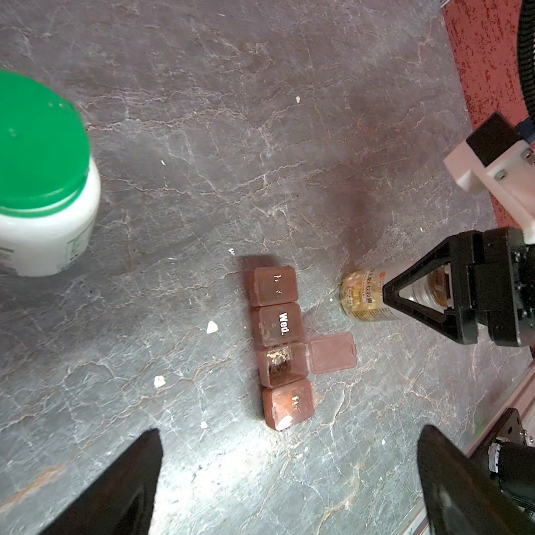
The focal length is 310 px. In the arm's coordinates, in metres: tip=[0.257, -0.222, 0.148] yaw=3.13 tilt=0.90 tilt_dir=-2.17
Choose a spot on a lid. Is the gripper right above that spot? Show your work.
Lid: at (4, 137)
Going straight down, the gripper lands at: (166, 397)
Error right in the image ≈ -0.082 m
Error up in the image ≈ 0.086 m
Image right, in the arm's axes = (cos(yaw), sin(yaw)) = (cos(3.13), sin(3.13)) = (-1.000, 0.012)
Image up, in the arm's axes = (-sin(yaw), cos(yaw)) = (-0.012, -1.000)
Move = error right × image right + error up × image up = -0.082 × (-1.000, 0.012) + 0.086 × (-0.012, -1.000) = (0.081, -0.087) m
New position = tip + move = (0.257, -0.222) + (0.081, -0.087) = (0.338, -0.309) m
Length of the move = √(0.081² + (-0.087)²) = 0.119 m
Lined up (within 0.02 m)? 0.119 ≥ 0.02, so no
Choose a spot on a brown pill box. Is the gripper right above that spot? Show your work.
Brown pill box: at (276, 320)
Going straight down, the gripper lands at: (166, 397)
Error right in the image ≈ 0.071 m
Error up in the image ≈ 0.049 m
Image right, in the arm's axes = (cos(yaw), sin(yaw)) = (cos(3.13), sin(3.13)) = (-1.000, 0.012)
Image up, in the arm's axes = (-sin(yaw), cos(yaw)) = (-0.012, -1.000)
Move = error right × image right + error up × image up = 0.071 × (-1.000, 0.012) + 0.049 × (-0.012, -1.000) = (-0.072, -0.048) m
New position = tip + move = (0.257, -0.222) + (-0.072, -0.048) = (0.185, -0.270) m
Length of the move = √((-0.072)² + (-0.048)²) = 0.087 m
Lined up (within 0.02 m)? 0.087 ≥ 0.02, so no
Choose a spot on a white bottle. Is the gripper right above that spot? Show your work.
White bottle: at (10, 168)
Going straight down, the gripper lands at: (166, 397)
Error right in the image ≈ -0.079 m
Error up in the image ≈ 0.077 m
Image right, in the arm's axes = (cos(yaw), sin(yaw)) = (cos(3.13), sin(3.13)) = (-1.000, 0.012)
Image up, in the arm's axes = (-sin(yaw), cos(yaw)) = (-0.012, -1.000)
Move = error right × image right + error up × image up = -0.079 × (-1.000, 0.012) + 0.077 × (-0.012, -1.000) = (0.078, -0.078) m
New position = tip + move = (0.257, -0.222) + (0.078, -0.078) = (0.335, -0.300) m
Length of the move = √(0.078² + (-0.078)²) = 0.110 m
Lined up (within 0.02 m)? 0.110 ≥ 0.02, so no
